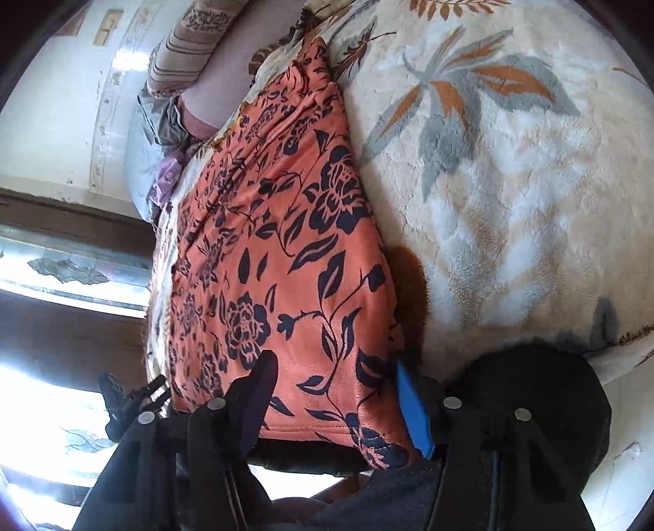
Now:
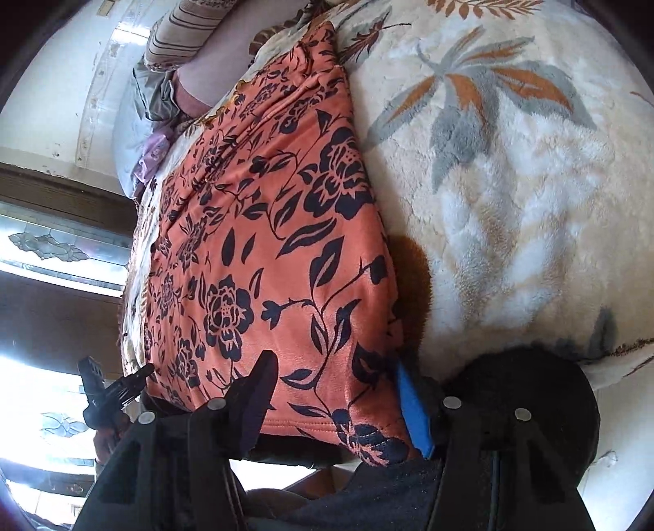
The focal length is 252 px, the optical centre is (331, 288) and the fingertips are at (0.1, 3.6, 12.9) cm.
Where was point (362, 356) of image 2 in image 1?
[363, 360]
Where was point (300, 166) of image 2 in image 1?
[304, 185]
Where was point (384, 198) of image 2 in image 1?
[380, 211]
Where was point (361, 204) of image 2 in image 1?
[358, 218]
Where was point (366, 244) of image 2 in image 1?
[364, 256]
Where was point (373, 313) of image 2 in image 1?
[373, 320]
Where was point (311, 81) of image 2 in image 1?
[308, 100]
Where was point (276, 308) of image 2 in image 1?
[290, 320]
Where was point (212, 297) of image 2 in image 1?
[232, 314]
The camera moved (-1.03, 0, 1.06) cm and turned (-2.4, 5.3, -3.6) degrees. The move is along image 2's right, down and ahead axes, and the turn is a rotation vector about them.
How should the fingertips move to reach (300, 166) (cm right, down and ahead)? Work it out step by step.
Match in image 1: (304, 185)
Lens distortion: too large to triangulate
Estimated depth ~ 17.5 cm
Right of the camera ~ -2.4 cm
Down from the camera ~ -9.3 cm
From the fingertips = (right, down, depth) - fingertips = (-2.4, -9.3, 17.5) - (0.1, 3.6, 12.9) = (-2.5, -12.9, 4.6) cm
Would closing now pinch that exact spot? no
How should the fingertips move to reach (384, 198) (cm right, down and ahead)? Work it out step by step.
Match in image 1: (380, 211)
Lens distortion: small
Without the rotation = (380, 211) rotated by (2.4, -5.3, 3.6) degrees = (362, 203)
Disparity in x = 362 - 384 = -22 px
Pixels from centre = 362 - 331 = 31 px
Depth = (focal length * move right - pixels from centre * move ahead) / disparity = (252 * (-1.03) - 31 * 1.06) / (-22) = (-259.56 - 32.86) / (-22) = -292.42 / (-22) = 13.3 cm
Right of the camera ~ 3.0 cm
Down from the camera ~ -5.0 cm
From the fingertips = (right, down, depth) - fingertips = (3.0, -5.0, 13.3) - (0.1, 3.6, 12.9) = (2.9, -8.6, 0.4) cm
Would closing now pinch that exact spot? no
